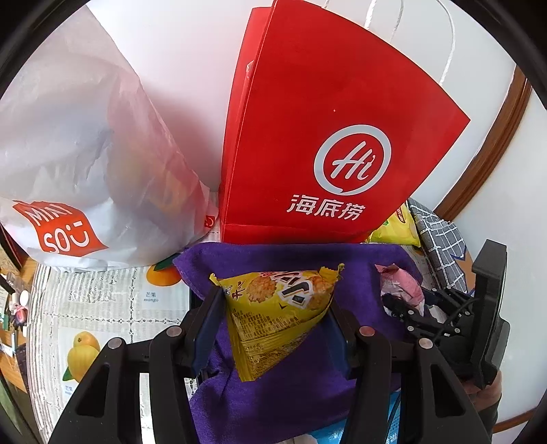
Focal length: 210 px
1. Say how far the red paper bag seen at column 325, row 137 is from the spot at column 299, row 354. In cm, please. Just the number.
21.7
2. How far into the scene is the fruit-print tablecloth seen at column 103, row 307, counting from the camera in cm? Just the number.
17.1
3. Between the pink packet seen at column 400, row 283 and the yellow snack packet seen at column 277, row 314, what's the distance in cm? Just the number.
18.0
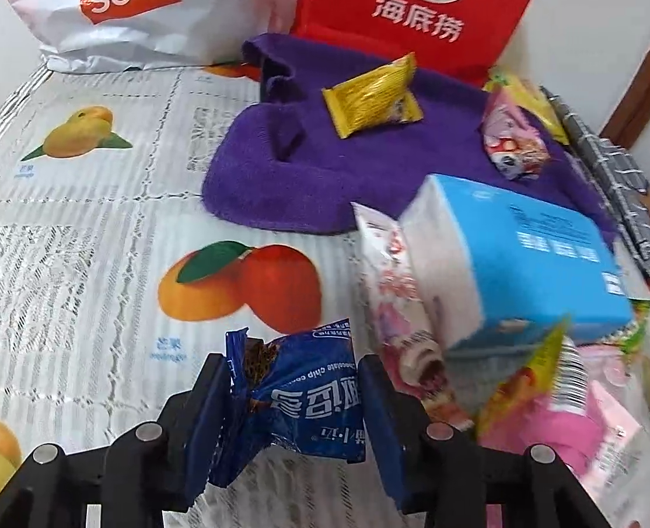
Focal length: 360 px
4. Say how far the blue chocolate-chip cookie packet seen at column 299, row 403 is from the blue tissue pack seen at column 514, row 257. In cm, please. Just the number.
11.8
5. How far into the scene is the blue tissue pack seen at column 514, row 257, counting from the camera in cm? Just the number.
15.1
6. Between the pink packet seen at column 511, row 141 and the yellow packet seen at column 373, row 94, what's the distance in cm? Just the number.
13.8
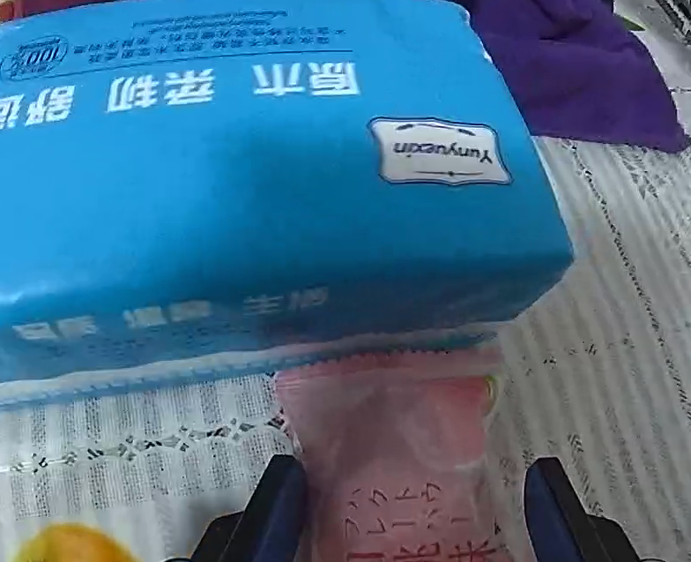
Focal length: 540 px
7. Say how far the flat pink plastic snack packet seen at column 417, row 513 is from the big blue soft tissue pack seen at column 197, row 186. In cm, please. Just the number.
7.6
8. How far into the scene is the spot at column 421, row 198, counting from the camera in cm? Just the number.
9.4
9. Between the spot at column 294, row 181 and the purple towel seen at column 550, row 45, what's the distance in cm? Just the number.
12.2
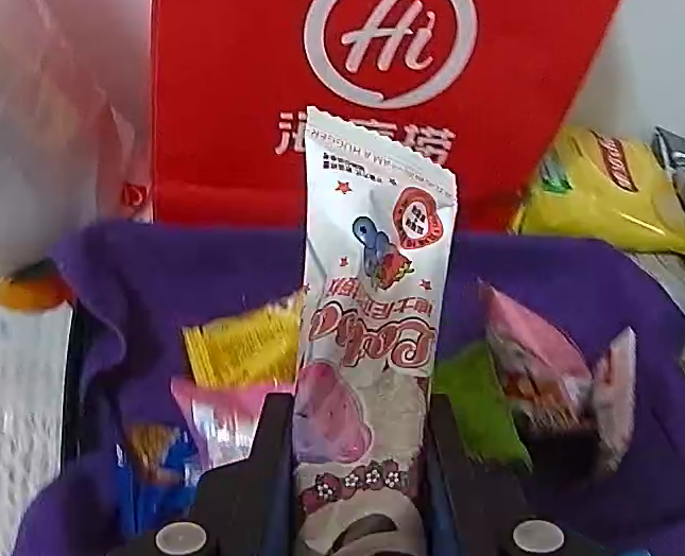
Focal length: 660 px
10. Say how far the long pink-and-white wafer packet seen at column 367, row 414 is from the red paper bag seen at column 399, row 21. In cm, please. Just the number.
23.0
11. How far into the scene is the long pink-and-white wafer packet seen at column 367, row 414, counting from the camera in cm? Just the number.
10.9
12. Between the spot at column 22, row 505 and the spot at column 626, row 481, what's the distance in cm? Just the number.
30.6
